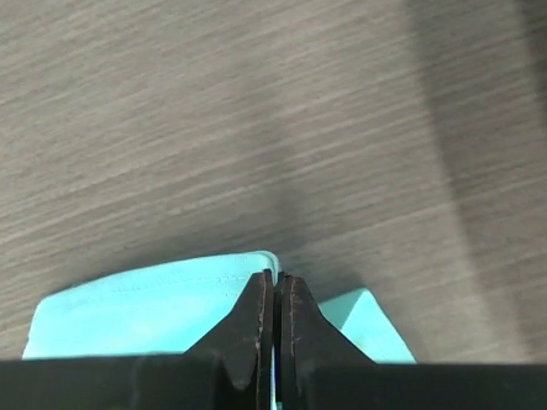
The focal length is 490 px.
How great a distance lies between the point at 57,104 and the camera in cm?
23.2

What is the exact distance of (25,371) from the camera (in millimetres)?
34

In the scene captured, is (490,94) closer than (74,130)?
Yes

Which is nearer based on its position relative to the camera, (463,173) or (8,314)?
(463,173)

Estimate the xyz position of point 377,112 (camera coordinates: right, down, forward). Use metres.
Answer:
(0.044, -0.038, 0.203)

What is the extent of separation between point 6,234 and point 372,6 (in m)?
0.198

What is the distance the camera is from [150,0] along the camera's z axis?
0.736 ft

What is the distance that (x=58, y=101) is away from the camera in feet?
0.760

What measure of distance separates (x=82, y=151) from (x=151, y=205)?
0.043 m

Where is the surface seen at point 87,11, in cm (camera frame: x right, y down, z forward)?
(-8.6, -8.9, 23.0)

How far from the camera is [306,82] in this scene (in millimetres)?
210

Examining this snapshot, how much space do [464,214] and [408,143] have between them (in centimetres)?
3.7

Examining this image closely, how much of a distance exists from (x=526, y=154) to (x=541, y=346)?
0.078 metres

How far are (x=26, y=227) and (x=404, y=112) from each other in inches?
7.16

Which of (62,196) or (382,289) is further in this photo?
(62,196)

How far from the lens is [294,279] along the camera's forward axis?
0.137m

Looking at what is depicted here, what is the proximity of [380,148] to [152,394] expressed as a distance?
182 millimetres

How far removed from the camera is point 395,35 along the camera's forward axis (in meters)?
0.203

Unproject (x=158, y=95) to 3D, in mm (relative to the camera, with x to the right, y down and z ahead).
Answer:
(-52, -49, 222)

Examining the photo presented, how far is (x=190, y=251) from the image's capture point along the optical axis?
0.711ft

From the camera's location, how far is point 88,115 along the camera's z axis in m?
0.228
